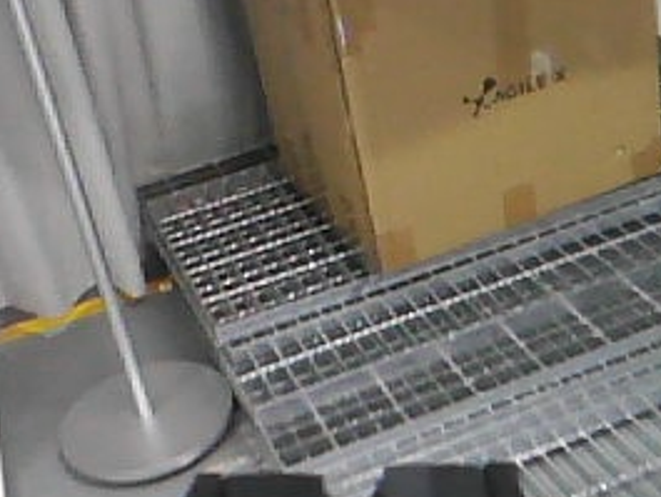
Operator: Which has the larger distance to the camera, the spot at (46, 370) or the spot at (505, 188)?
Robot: The spot at (46, 370) is deeper.
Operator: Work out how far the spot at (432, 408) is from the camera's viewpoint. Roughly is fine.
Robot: I'd say 1.6 m.
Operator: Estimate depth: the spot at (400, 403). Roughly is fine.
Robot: Roughly 1.6 m.
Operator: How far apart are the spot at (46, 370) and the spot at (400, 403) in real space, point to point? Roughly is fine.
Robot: It's about 0.7 m.
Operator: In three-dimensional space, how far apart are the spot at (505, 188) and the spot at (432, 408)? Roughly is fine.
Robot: Roughly 0.3 m in a straight line.
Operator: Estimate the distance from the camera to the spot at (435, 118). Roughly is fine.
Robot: About 1.6 m from the camera.
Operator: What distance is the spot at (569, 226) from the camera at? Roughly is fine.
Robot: 1.8 m from the camera.
